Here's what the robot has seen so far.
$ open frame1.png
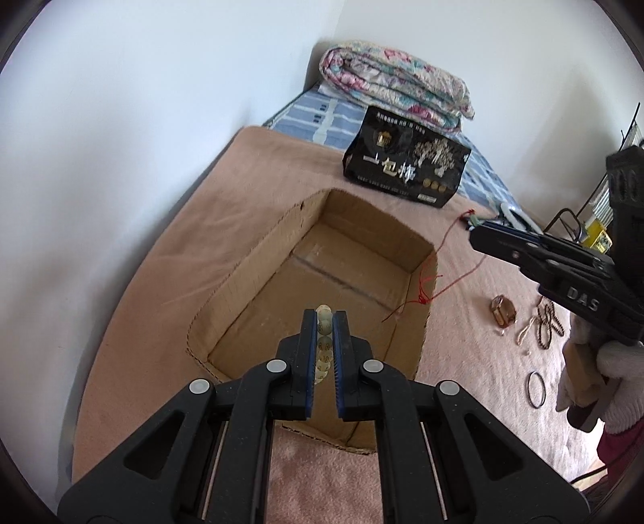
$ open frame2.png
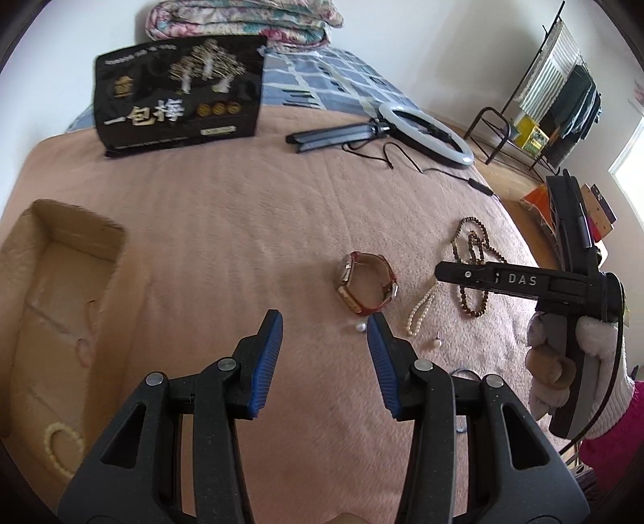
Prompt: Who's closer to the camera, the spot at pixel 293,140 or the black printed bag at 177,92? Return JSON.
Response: {"estimate": "black printed bag at 177,92"}

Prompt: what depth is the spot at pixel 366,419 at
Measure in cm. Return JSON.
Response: {"estimate_cm": 16.2}

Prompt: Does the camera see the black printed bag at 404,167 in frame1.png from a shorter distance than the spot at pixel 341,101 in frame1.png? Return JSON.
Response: {"estimate": true}

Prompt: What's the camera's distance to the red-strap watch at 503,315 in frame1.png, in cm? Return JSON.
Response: {"estimate_cm": 31.9}

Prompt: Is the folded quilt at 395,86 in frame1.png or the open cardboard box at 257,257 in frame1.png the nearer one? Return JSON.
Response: {"estimate": "open cardboard box"}

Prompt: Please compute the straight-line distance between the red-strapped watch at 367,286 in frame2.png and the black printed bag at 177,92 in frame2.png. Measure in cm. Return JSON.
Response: {"estimate_cm": 31.7}

